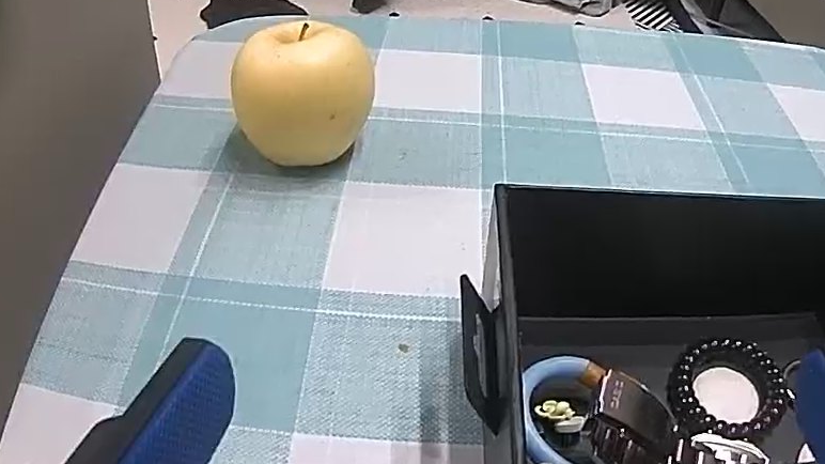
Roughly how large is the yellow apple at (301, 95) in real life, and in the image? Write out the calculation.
True span ≈ 7.3 cm
Opposite edges: (301, 21), (301, 166)
Span in the image = 166 - 21 = 145 px
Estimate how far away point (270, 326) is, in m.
0.255
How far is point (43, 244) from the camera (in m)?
0.305
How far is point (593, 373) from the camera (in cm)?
23.8
